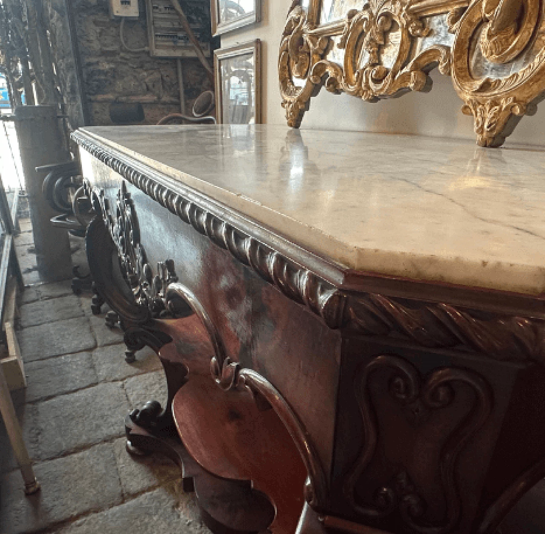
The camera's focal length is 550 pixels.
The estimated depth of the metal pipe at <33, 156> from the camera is 9.6 feet.
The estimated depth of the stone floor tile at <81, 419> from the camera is 6.3 feet.
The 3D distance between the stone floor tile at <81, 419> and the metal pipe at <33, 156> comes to 5.3 feet.
